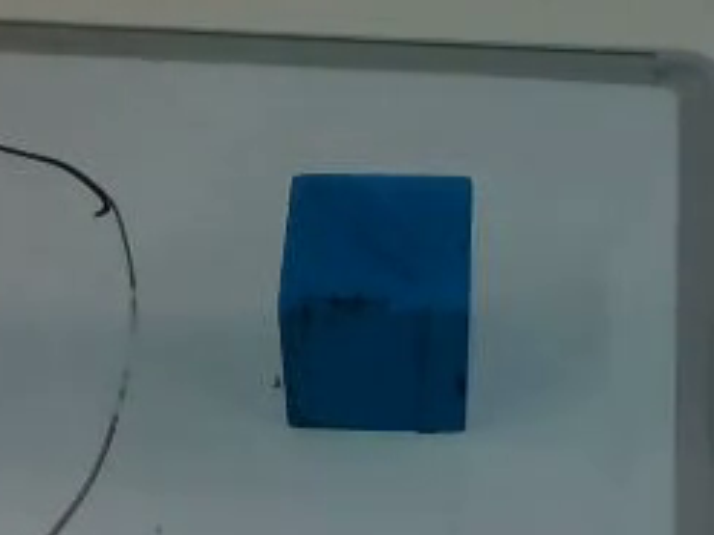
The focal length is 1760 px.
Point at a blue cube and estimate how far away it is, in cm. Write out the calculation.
Pixel: (380, 244)
Edge pixels: (370, 430), (378, 179)
Size in pixels = sqrt((378 - 370)^2 + (430 - 179)^2) = 251 px
Real size ≈ 6.7 cm
Depth = focal length * real size / size in pixels = 1760 * 6.7 / 251 = 47.0 cm
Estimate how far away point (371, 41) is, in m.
0.588
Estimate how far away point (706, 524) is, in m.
0.455
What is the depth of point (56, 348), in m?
0.497
